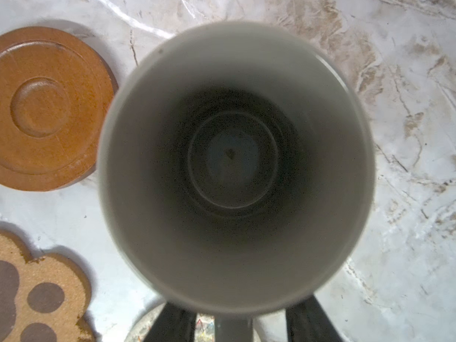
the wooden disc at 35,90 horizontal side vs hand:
left
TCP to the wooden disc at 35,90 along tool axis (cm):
11.3
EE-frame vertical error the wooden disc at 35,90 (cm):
up: 3.8
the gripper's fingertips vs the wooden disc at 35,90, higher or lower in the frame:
lower
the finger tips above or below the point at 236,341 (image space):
above
